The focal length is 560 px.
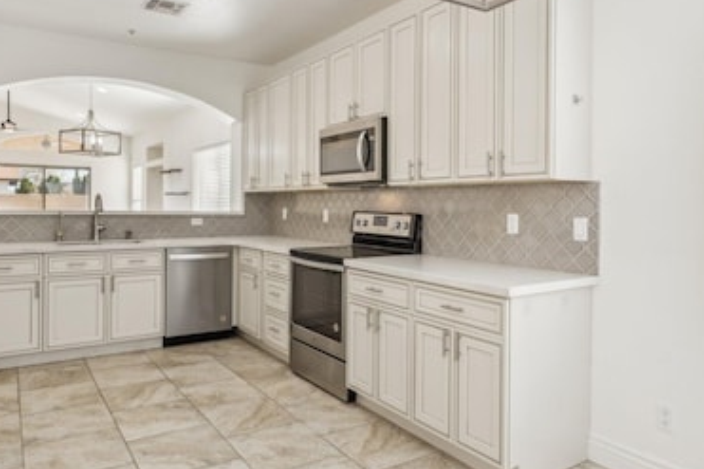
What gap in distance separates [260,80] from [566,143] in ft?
12.0

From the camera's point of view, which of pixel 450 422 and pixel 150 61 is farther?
pixel 150 61

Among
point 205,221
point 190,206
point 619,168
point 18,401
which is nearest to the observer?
point 619,168

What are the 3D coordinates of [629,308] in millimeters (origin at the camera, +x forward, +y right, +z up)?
(2526, 1228, -327)

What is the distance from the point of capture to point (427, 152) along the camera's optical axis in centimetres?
324

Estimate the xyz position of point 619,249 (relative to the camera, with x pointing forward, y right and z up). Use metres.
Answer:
(2.55, 1.20, -0.07)

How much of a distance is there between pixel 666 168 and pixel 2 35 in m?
4.55

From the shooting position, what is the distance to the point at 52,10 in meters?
3.90

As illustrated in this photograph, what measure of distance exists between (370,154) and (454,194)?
0.59m

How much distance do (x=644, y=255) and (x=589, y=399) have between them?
2.44ft

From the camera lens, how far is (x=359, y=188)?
4364 millimetres

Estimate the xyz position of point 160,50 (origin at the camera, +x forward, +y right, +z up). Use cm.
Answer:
(490, -171, 164)

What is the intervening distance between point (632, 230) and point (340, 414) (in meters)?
1.82

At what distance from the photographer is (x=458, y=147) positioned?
9.95ft

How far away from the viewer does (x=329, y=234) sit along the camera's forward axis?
479cm

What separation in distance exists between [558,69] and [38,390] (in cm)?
356

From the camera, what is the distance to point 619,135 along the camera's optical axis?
253 centimetres

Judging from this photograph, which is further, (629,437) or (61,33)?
(61,33)

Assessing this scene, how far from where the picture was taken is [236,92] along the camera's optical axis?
17.5ft

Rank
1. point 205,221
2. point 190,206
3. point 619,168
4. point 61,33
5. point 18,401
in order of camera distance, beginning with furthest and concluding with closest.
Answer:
point 190,206 → point 205,221 → point 61,33 → point 18,401 → point 619,168

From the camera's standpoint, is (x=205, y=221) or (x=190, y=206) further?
(x=190, y=206)

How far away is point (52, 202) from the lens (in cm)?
1008

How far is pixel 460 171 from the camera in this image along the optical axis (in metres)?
3.02
